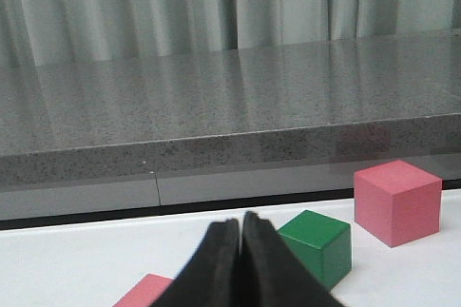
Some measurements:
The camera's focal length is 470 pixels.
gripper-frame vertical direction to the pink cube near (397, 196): down
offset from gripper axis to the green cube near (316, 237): 69 millimetres to the right, then 143 millimetres down
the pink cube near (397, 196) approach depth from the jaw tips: 298 millimetres
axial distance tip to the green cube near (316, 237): 249 millimetres
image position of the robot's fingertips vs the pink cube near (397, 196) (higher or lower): lower
